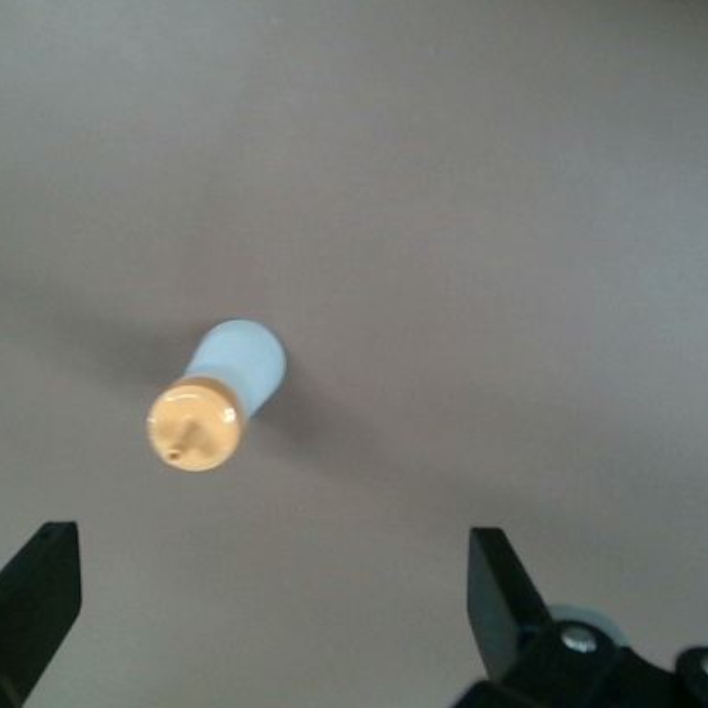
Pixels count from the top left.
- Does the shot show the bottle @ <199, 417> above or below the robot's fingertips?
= above
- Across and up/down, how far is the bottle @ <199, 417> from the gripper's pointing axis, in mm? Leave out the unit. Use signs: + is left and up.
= +60, -36
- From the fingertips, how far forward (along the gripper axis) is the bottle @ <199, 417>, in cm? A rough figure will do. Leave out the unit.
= 23
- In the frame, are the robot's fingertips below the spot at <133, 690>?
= no
